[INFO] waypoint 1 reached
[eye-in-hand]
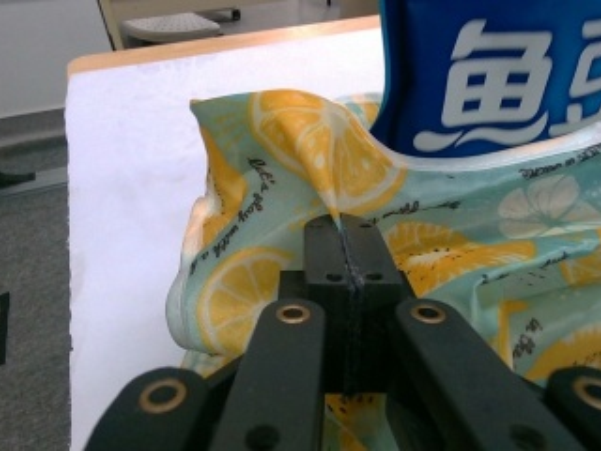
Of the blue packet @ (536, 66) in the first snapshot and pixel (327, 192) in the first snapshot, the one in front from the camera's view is pixel (327, 192) in the first snapshot.
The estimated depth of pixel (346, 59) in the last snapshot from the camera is 18.5 inches.
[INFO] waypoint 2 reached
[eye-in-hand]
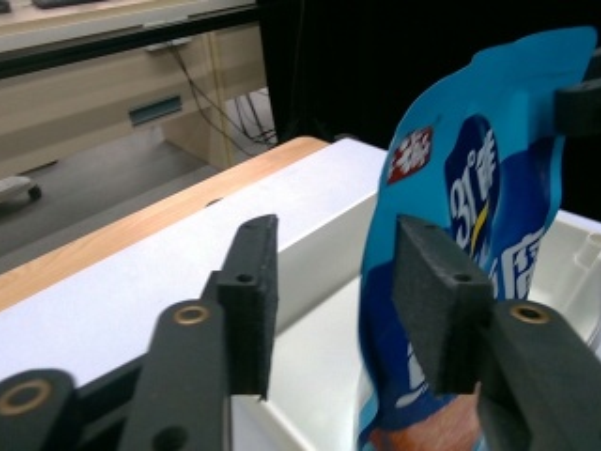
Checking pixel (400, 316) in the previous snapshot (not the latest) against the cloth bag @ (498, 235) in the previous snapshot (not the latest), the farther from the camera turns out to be the cloth bag @ (498, 235) in the previous snapshot (not the latest).
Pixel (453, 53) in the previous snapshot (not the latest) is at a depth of 4.7 inches.
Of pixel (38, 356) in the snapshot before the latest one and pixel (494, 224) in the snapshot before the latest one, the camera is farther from pixel (38, 356) in the snapshot before the latest one.
